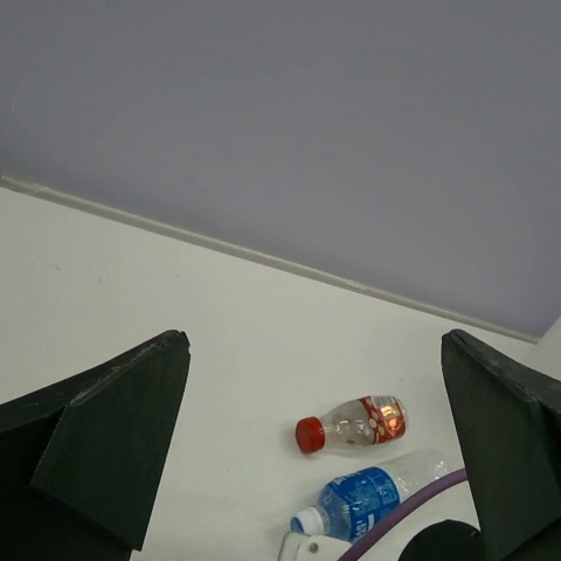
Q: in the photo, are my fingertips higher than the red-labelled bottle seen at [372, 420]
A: Yes.
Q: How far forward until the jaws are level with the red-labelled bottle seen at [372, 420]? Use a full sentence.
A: Counting only the direction the gripper points, the red-labelled bottle seen at [372, 420] is ahead of the jaw tips by 15cm.
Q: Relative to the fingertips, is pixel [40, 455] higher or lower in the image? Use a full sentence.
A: Pixel [40, 455] is lower in the image.
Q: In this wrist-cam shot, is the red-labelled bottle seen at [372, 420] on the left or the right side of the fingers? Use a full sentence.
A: Horizontally, the red-labelled bottle seen at [372, 420] is offset from the gripper to the right.
